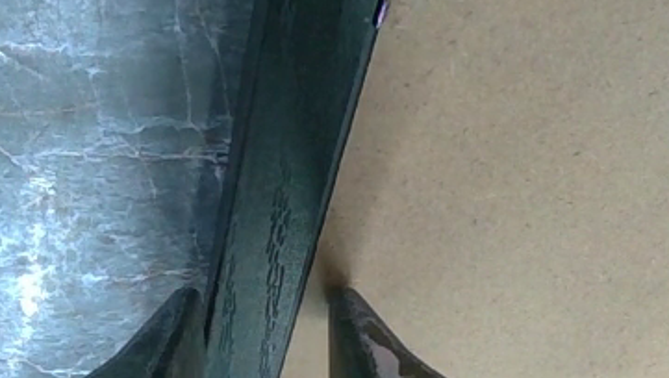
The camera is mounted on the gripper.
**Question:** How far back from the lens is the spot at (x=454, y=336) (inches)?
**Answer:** ~6.5 inches

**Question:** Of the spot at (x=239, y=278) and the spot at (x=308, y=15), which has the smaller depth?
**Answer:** the spot at (x=308, y=15)

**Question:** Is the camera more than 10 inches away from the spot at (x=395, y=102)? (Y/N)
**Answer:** N

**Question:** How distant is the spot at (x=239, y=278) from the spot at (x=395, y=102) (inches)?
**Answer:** ~1.9 inches

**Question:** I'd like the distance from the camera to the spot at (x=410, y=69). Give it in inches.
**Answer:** ~4.9 inches

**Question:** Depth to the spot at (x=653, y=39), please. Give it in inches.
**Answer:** ~4.9 inches

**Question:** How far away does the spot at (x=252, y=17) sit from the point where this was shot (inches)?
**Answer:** ~4.8 inches

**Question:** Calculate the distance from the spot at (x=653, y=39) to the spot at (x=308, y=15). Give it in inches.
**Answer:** ~2.0 inches

